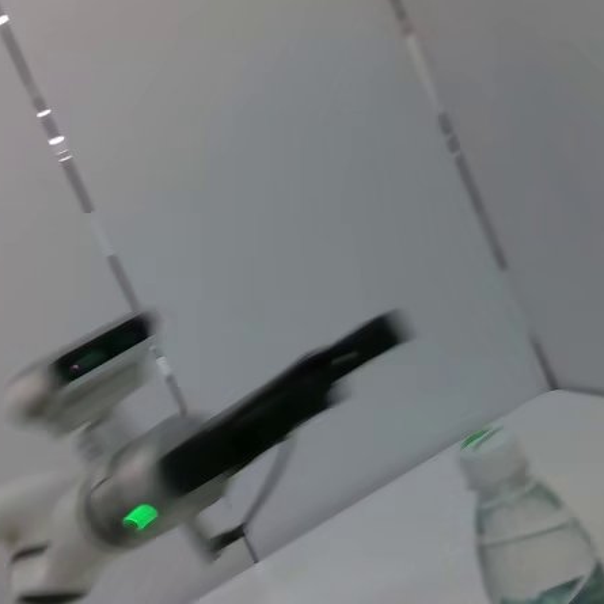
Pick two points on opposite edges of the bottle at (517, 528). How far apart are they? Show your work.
Real size ≈ 5.1 cm
Opposite edges: (475, 546), (569, 508)
Apparent size = √((569 − 475)² + (546 − 508)²) = 101 px
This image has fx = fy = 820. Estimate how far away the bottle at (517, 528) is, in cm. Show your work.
Depth = focal length × real size / apparent size = 820 × 5.1 / 101 = 41.4 cm
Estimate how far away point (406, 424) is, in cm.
95.6
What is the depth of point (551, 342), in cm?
96.8
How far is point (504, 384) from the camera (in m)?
0.993
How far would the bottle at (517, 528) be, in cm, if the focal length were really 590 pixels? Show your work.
Depth = focal length × real size / apparent size = 590 × 5.1 / 101 = 29.8 cm
